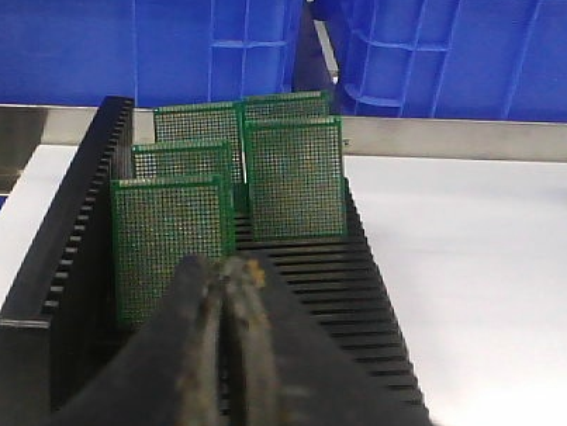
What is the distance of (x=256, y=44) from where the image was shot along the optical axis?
1.880 ft

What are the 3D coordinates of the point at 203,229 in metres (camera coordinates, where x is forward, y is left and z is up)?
(0.370, 0.043, -0.009)

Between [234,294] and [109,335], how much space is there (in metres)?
0.268

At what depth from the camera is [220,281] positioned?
0.400 feet

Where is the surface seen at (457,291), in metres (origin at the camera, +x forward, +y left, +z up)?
(0.463, -0.111, -0.049)

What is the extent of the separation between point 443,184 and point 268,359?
52.6cm

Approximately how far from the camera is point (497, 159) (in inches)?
25.65

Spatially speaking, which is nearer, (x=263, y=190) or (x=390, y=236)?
(x=263, y=190)

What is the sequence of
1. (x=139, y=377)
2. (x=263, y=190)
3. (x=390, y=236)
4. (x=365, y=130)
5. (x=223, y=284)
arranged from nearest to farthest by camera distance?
(x=139, y=377), (x=223, y=284), (x=263, y=190), (x=390, y=236), (x=365, y=130)

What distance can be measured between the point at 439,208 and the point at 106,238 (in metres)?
0.295

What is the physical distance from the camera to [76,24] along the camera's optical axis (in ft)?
1.795

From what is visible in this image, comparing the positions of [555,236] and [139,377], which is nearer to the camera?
[139,377]

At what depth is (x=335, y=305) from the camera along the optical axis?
1.260 ft

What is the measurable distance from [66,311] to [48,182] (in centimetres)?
28.4

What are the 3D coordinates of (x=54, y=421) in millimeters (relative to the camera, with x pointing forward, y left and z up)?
(70, 23, -21)

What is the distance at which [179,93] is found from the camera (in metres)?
0.599

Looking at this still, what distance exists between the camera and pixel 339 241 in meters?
0.440

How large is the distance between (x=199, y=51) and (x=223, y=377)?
488mm

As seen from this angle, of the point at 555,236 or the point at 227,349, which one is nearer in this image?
the point at 227,349

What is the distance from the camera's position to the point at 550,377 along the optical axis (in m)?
0.401

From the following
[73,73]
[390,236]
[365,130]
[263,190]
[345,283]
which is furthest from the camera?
[365,130]

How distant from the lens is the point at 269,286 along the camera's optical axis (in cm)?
11.2

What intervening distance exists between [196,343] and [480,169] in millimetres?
569
